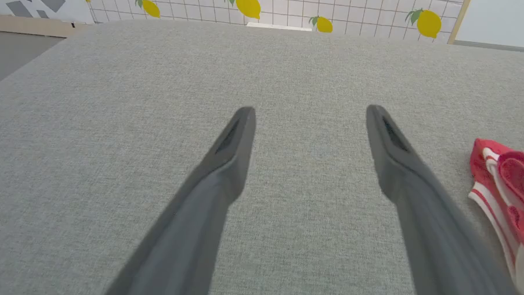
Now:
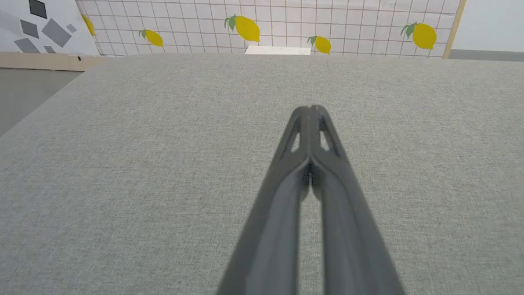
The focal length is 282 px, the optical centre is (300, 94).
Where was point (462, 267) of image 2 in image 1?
hidden
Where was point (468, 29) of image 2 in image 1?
[473, 20]
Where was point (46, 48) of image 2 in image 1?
[39, 12]
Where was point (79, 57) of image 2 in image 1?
[72, 24]
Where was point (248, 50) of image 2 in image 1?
[247, 26]
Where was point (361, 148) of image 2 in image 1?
[361, 126]
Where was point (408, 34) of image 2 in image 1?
[413, 21]
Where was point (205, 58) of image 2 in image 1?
[202, 26]
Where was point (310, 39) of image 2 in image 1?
[311, 19]
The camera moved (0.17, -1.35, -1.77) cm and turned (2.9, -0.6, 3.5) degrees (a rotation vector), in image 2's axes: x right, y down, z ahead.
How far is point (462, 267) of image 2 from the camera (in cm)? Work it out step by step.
In image 1: hidden, so can't triangulate
Estimated depth ≈ 18.7 cm
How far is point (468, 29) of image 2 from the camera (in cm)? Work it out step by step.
In image 1: (473, 20)
Lens distortion: small
Corrected for the turn = (473, 20) rotated by (-2.9, 0.6, -3.5) degrees = (470, 24)
Parallax in y = 24 − 29 = -5 px, too small to triangulate
Estimated depth ≈ 107.0 cm
